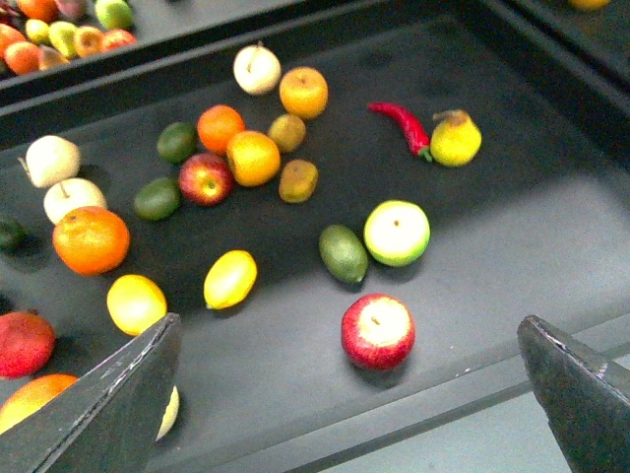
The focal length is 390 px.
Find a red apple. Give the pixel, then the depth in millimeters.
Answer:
(378, 331), 413 millimeters

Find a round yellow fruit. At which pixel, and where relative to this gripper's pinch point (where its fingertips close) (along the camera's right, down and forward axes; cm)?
(136, 304), offset (-23.1, 5.6, 38.7)

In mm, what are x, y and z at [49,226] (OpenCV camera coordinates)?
(-445, -25, 651)

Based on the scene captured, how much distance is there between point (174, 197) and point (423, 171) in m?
0.39

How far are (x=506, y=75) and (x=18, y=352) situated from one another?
86.6cm

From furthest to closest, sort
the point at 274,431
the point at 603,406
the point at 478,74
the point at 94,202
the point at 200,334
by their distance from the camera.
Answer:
the point at 478,74
the point at 94,202
the point at 200,334
the point at 274,431
the point at 603,406

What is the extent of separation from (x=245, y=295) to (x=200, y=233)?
0.14 m

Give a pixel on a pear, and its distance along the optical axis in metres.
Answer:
(455, 139), 0.582 metres

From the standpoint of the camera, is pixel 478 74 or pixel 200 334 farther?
pixel 478 74

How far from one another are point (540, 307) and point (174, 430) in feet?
1.50

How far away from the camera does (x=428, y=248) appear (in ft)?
1.75

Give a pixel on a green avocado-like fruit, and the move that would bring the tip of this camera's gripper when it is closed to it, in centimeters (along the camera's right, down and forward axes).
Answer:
(343,252), offset (2.8, -0.8, 40.1)

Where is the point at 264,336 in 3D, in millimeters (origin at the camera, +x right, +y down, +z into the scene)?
(-65, 121, 499)

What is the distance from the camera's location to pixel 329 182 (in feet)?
2.04

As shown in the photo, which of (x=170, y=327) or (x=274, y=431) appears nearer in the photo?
(x=170, y=327)

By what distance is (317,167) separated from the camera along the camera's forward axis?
645mm

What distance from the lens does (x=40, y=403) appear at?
39.9 centimetres

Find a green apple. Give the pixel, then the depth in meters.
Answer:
[397,233], 0.497 meters

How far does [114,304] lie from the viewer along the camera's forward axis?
49.2 centimetres

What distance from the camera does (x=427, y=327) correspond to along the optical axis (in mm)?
475

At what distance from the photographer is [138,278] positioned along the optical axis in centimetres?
52.0

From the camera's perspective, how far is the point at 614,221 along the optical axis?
20.67 inches

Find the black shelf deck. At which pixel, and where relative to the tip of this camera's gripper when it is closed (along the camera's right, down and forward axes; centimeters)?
(512, 227), offset (26.5, -4.2, 43.9)
